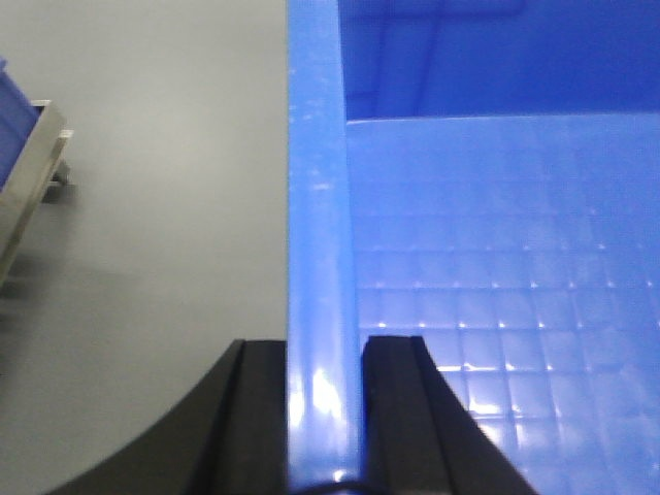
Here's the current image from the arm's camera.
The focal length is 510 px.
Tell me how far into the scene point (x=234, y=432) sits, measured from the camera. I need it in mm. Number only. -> 90
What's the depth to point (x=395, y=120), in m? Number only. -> 0.344
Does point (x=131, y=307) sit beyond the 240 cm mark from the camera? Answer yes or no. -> no
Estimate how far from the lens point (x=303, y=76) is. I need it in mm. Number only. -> 171
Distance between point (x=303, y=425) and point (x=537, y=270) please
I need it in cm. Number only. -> 22.7
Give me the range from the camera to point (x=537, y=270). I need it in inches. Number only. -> 11.2
